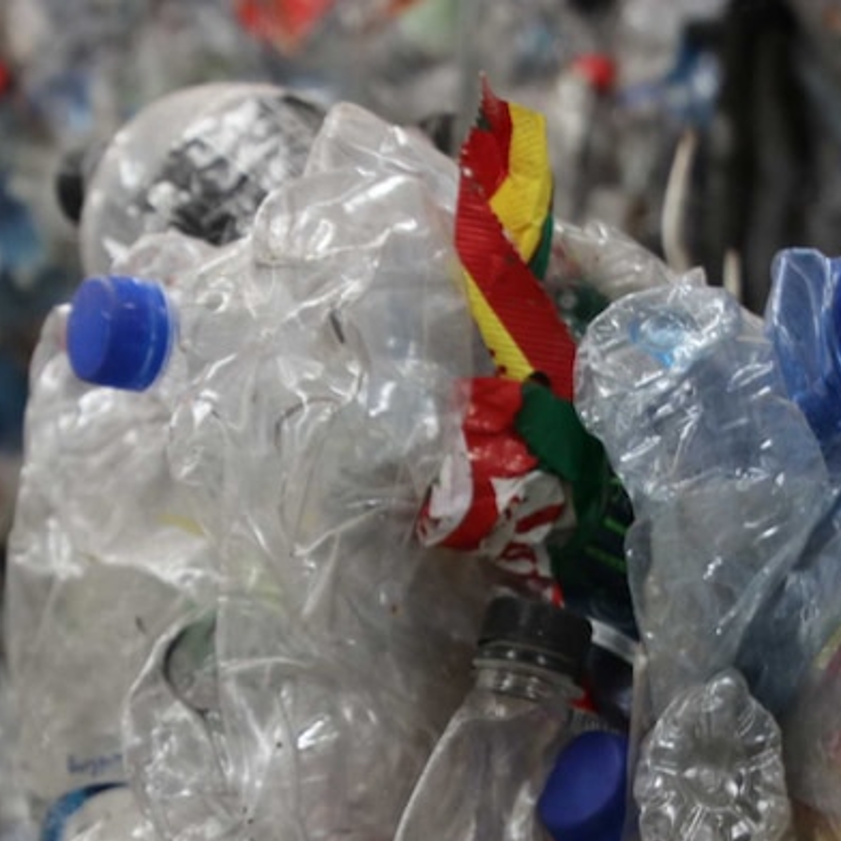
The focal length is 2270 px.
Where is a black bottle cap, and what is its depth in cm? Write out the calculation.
Pixel: (535, 636)
Opposite edges: (481, 623), (588, 646)
Apparent span = √((588 - 481)² + (646 - 623)²) = 109 px
Physical span ≈ 3.0 cm
Distance from the camera = focal length · physical span / apparent span = 2270 · 3.0 / 109 = 62.5 cm
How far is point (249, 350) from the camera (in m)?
0.663
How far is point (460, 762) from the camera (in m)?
0.634
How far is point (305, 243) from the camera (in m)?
0.665
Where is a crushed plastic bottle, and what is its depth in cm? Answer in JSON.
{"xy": [490, 766], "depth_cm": 63.8}
